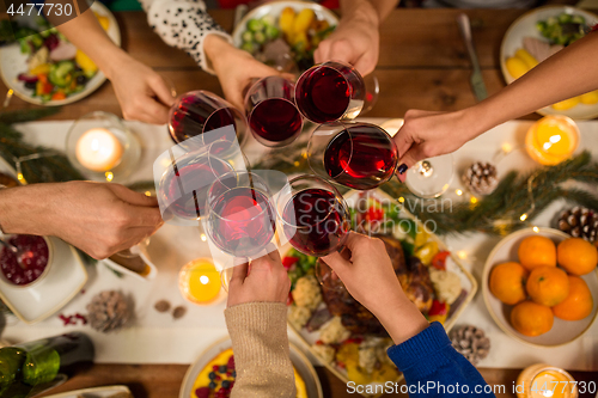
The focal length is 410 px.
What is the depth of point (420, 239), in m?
0.870
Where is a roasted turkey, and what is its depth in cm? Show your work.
Pixel: (407, 281)
Edges: (341, 318), (425, 267)
Size in pixels = sqrt((425 - 341)**2 + (318 - 267)**2) = 98 px
True size ~ 19.8 cm
Distance = focal length * true size / size in pixels = 410 * 19.8 / 98 = 82.8 cm
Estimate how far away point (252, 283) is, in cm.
67.2
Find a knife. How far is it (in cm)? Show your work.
Pixel: (474, 57)
Edges: (462, 13), (482, 99)
Size in pixels = sqrt((482 - 462)**2 + (99 - 13)**2) = 88 px
True size ~ 20.5 cm
Distance = focal length * true size / size in pixels = 410 * 20.5 / 88 = 95.5 cm
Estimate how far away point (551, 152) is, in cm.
88.7
